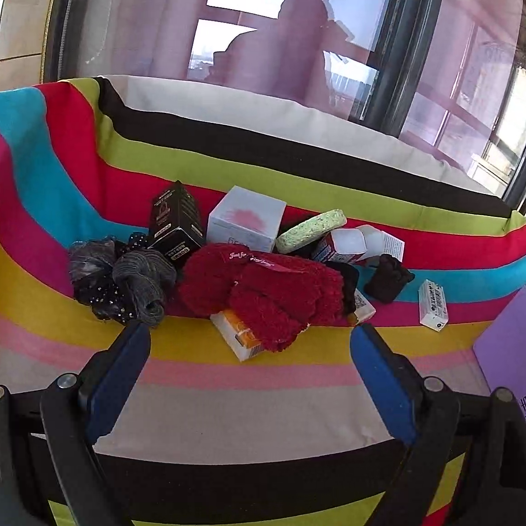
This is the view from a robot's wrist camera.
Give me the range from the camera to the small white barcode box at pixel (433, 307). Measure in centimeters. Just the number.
29.2
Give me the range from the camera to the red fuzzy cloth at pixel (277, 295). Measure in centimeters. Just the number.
20.8
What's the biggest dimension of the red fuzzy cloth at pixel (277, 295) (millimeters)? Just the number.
126
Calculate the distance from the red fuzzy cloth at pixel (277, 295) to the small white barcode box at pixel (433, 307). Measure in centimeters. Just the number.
22.8
